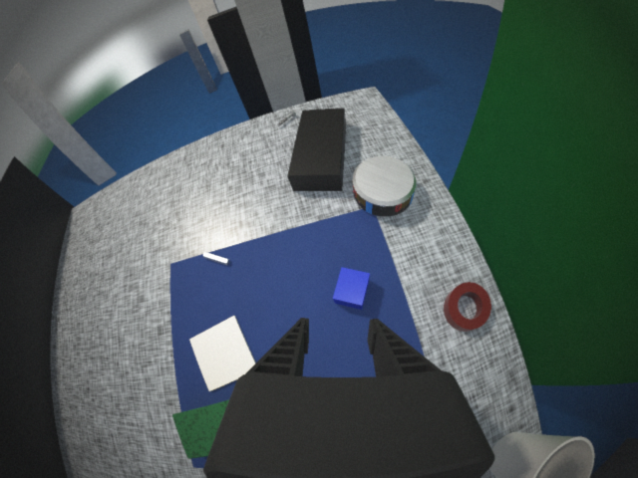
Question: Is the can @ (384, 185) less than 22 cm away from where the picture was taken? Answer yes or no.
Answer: No.

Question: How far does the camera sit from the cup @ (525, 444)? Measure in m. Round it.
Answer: It's roughly 0.15 m from the lens.

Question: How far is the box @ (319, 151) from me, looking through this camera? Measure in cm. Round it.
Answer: Roughly 37 cm from the viewpoint.

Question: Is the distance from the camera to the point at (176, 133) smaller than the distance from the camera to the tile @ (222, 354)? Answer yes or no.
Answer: No.

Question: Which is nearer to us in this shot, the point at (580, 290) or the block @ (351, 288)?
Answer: Looks like the block @ (351, 288).

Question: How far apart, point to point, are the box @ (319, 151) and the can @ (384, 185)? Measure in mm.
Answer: Around 109 mm, point to point.

